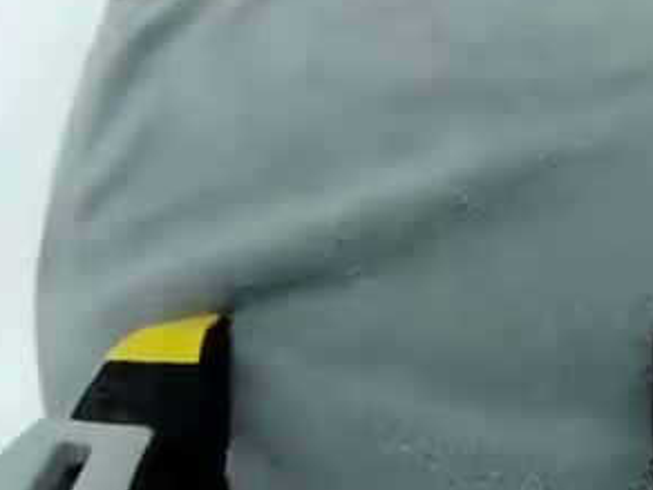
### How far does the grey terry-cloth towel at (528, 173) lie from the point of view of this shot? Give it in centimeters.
I'd estimate 14.7 cm.

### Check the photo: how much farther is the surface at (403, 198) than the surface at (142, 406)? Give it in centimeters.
About 6.0 cm.

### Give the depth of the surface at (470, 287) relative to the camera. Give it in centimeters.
It's roughly 13.3 cm from the lens.

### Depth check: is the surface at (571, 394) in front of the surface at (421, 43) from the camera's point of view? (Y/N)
Y

